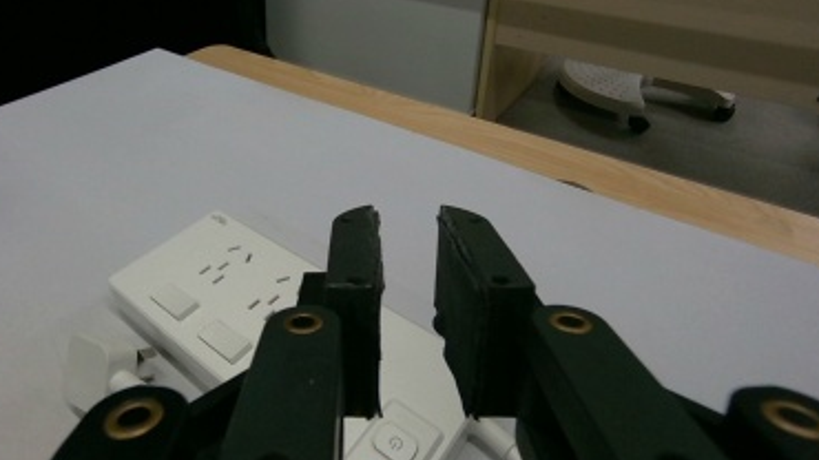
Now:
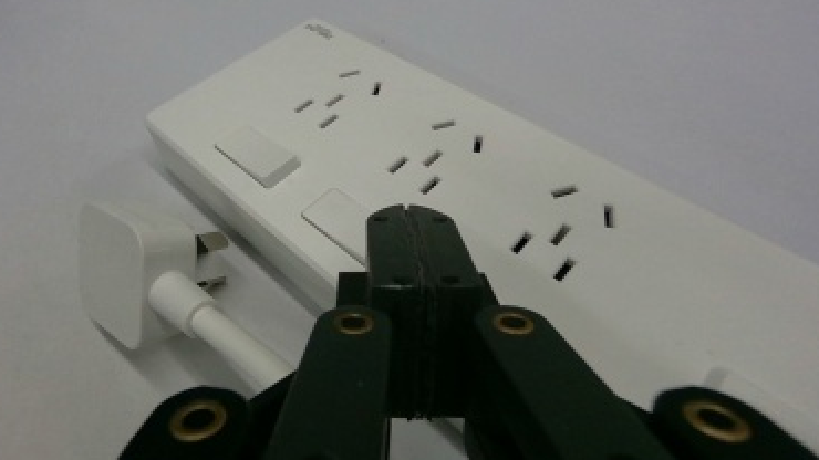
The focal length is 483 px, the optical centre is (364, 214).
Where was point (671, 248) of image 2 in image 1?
[387, 343]
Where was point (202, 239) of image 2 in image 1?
[140, 352]
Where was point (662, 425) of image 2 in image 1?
on the gripper
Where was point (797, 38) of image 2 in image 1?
[511, 211]
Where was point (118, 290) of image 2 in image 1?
[91, 383]
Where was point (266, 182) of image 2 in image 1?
[179, 317]
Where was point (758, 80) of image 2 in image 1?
hidden
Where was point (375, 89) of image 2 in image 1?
[247, 258]
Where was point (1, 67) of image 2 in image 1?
[1, 241]
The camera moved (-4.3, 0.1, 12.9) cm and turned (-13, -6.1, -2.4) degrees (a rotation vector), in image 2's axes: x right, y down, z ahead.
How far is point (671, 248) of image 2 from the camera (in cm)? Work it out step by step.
Match in image 1: (387, 343)
Lens distortion: small
Corrected for the turn = (387, 343) rotated by (13, 6.1, 2.4) degrees = (434, 233)
Shift in x = 434 - 671 = -237 px
Pixels from centre = 434 - 364 = 70 px
Depth = (focal length * move right - pixels from centre * move ahead) / shift = (483 * (-4.3) - 70 * 12.9) / (-237) = (-2076.9 - 903) / (-237) = -2979.9 / (-237) = 12.6 cm
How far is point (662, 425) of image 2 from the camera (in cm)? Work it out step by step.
Match in image 1: it moves with the camera, so can't triangulate
Depth: about 5.6 cm
